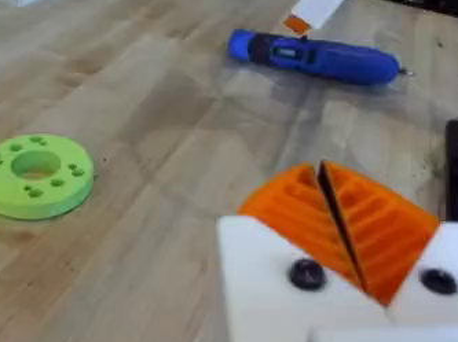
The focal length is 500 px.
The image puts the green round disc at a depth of 0.41 m.
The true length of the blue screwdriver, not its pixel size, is 0.25 m.
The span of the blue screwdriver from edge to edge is 0.04 m.
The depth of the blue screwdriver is 0.60 m.
